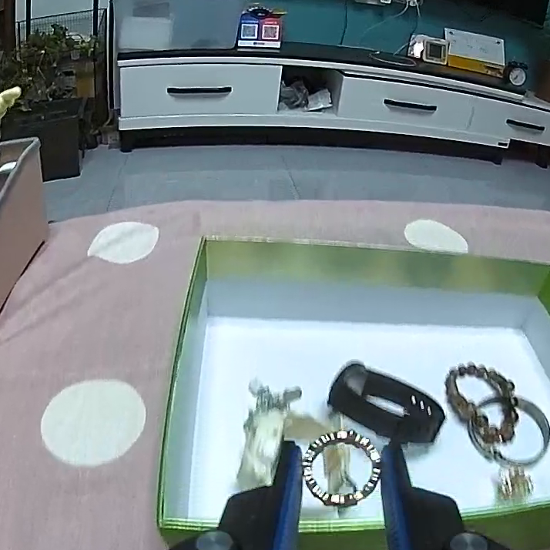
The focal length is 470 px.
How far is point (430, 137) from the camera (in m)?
1.87
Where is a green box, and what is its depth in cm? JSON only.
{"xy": [293, 271], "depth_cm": 33.3}
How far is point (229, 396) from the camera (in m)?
0.30
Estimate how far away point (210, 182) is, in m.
1.47
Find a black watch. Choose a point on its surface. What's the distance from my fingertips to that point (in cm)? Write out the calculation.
Where the fingertips would meet: pixel (338, 457), depth ≈ 13.1 cm
Black watch: pixel (422, 417), depth ≈ 27.7 cm
Forward = object depth − fingertip depth = 27.7 − 13.1 = 14.6 cm
Right of the fingertips ≈ 5.0 cm
Down from the fingertips ≈ 1.5 cm
Straight-line distance = √(forward² + right² + down²) = √(14.6² + 5.0² + 1.5²) = 15.5 cm
